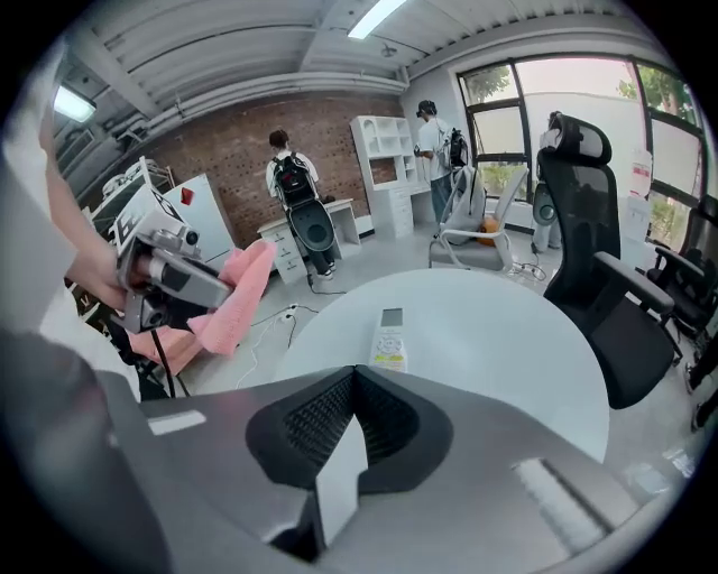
**Question:** what is distance of the point at 351,296 to the camera
**Answer:** Approx. 0.36 meters

**Question:** How far is the point at 346,240 from me, looking through this camera?
**Answer:** Approx. 2.70 meters

**Question:** What's the straight distance from the point at 329,268 over to the point at 351,296?
**Answer:** Approx. 1.72 meters

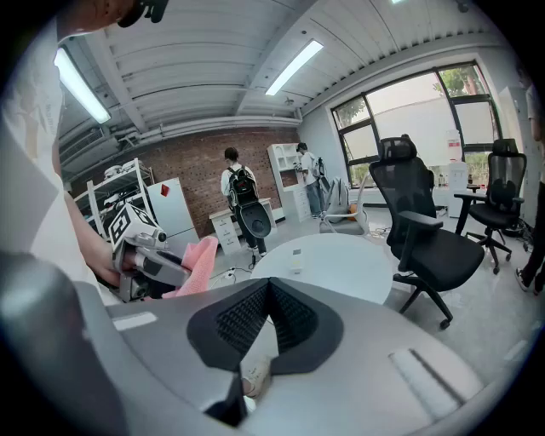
**Question:** what is distance of the point at 214,184 to the camera
**Answer:** Approx. 2.63 meters

**Question:** How far is the point at 335,108 from me, looking through this camera?
**Answer:** Approx. 2.34 meters

**Question:** What's the straight distance from the point at 188,128 over to the point at 219,192?
**Answer:** Approx. 1.47 meters

